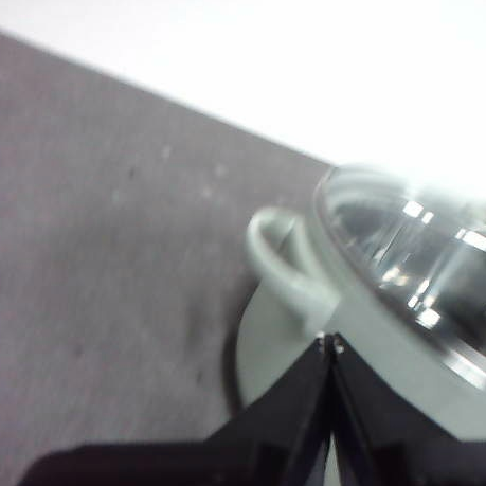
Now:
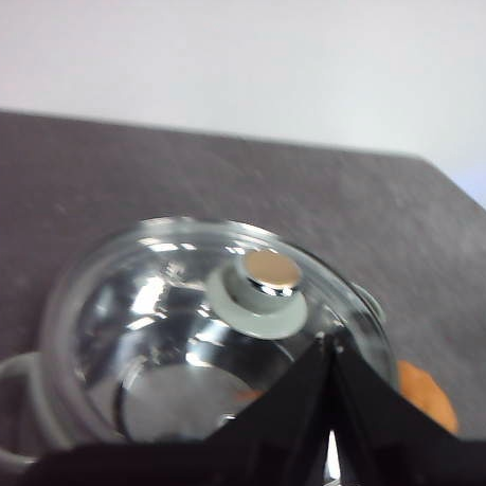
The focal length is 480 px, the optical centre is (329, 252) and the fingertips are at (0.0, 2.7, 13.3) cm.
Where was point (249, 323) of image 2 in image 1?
out of view
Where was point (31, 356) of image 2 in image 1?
[296, 216]
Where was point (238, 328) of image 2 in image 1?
out of view
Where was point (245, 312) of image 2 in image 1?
out of view
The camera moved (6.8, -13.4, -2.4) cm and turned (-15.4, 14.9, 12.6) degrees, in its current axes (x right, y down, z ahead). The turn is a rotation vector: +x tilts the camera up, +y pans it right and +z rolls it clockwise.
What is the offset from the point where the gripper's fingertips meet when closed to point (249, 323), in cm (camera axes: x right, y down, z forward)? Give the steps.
Same point in image 1: out of view, so can't triangulate
Depth by eye ≈ 28.8 cm
Right of the camera = (x − centre x) × depth / focal length = (249 − 329) × 28.8 / 480 = -4.8 cm
Down from the camera = (y − centre y) × depth / focal length = (323 − 252) × 28.8 / 480 = 4.3 cm
From the fingertips = (right, down, depth) − fingertips = (-4.8, 4.3, 28.8) − (0.0, 2.7, 13.3) = (-4.8, 1.6, 15.5) cm
Would the fingertips close on that exact spot? no
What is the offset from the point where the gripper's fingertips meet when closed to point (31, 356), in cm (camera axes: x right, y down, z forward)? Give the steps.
Same point in image 1: (296, 216)
Lens distortion: small
Corrected for the turn = (296, 216) rotated by (15.4, -14.9, -12.6) degrees = (136, 99)
Parallax in y = 99 − 356 = -257 px
Pixels from centre = 99 − 252 = -153 px
Depth = (focal length × move down − pixels from centre × move ahead) / parallax = (480 × (-13.4) − (-153) × (-2.4)) / (-257) = (-6432 − 367.2) / (-257) = -6799.2 / (-257) = 26.5 cm
Right of the camera = (x − centre x) × depth / focal length = (31 − 329) × 26.5 / 480 = -16.5 cm
Down from the camera = (y − centre y) × depth / focal length = (356 − 252) × 26.5 / 480 = 5.7 cm
From the fingertips = (right, down, depth) − fingertips = (-16.5, 5.7, 26.5) − (0.0, 2.7, 13.3) = (-16.5, 3.0, 13.2) cm
Would the fingertips close on that exact spot? no
